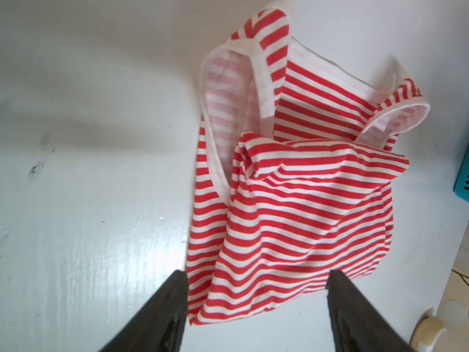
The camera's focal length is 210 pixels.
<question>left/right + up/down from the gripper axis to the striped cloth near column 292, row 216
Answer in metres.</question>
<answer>It's 0.03 m to the right and 0.03 m down in the gripper's frame.</answer>
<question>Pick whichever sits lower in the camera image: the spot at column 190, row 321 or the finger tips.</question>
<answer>The spot at column 190, row 321 is lower in the camera image.</answer>
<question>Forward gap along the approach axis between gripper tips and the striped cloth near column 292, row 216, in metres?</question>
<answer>Something like 0.08 m.</answer>
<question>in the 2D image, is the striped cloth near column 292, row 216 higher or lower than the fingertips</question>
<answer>In the 2D image, the striped cloth near column 292, row 216 appears higher than the fingertips.</answer>
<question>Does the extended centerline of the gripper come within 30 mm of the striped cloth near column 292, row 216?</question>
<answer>no</answer>
